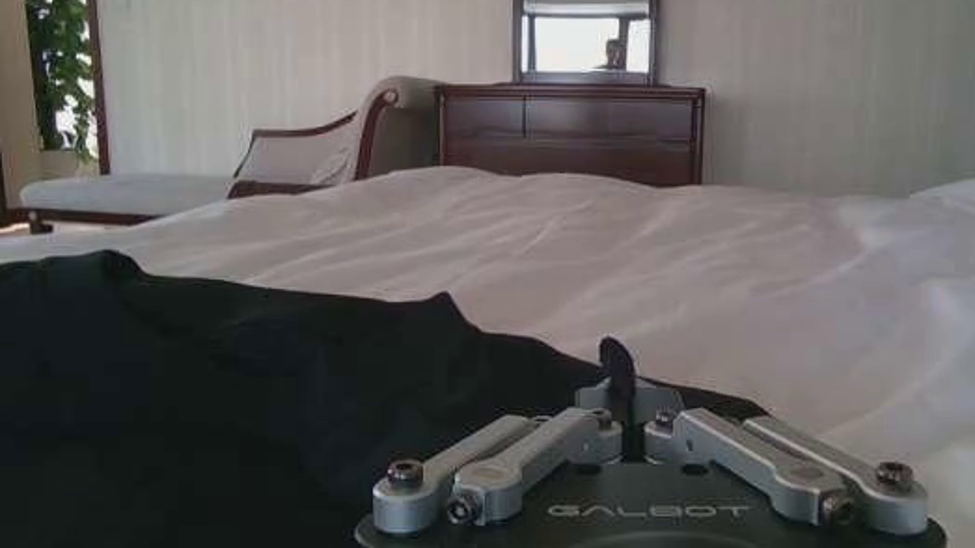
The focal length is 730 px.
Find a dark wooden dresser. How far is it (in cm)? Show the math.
Position in the image: (631, 133)
Endpoints: (441, 128), (702, 137)
Size in pixels = √((702 - 441)² + (137 - 128)²) = 261 px
True size ≈ 112.7 cm
Depth = focal length · true size / size in pixels = 730 · 112.7 / 261 = 315.2 cm
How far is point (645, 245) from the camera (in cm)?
81.9
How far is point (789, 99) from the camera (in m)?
3.410
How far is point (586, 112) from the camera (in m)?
3.078
